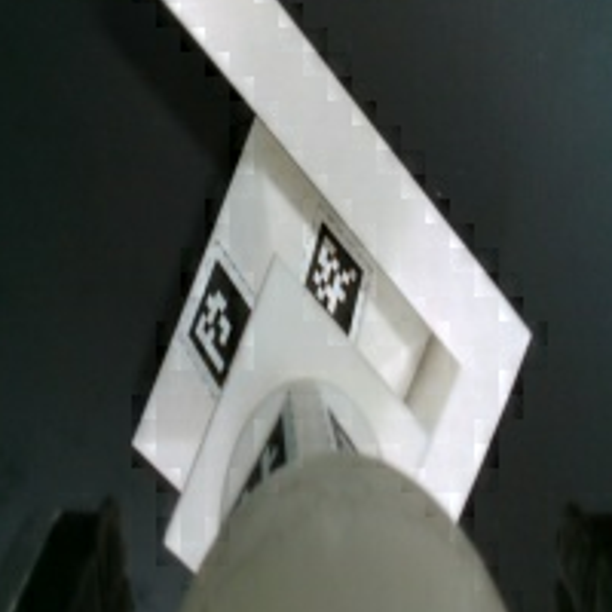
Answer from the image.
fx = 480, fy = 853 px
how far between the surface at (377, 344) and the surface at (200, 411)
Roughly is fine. The distance from the surface at (377, 344) to the surface at (200, 411) is 69 mm.
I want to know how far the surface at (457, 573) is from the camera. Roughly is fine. From the lens, the surface at (457, 573) is about 67 mm away.
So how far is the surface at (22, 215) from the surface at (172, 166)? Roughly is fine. The actual distance between the surface at (22, 215) and the surface at (172, 166) is close to 56 mm.
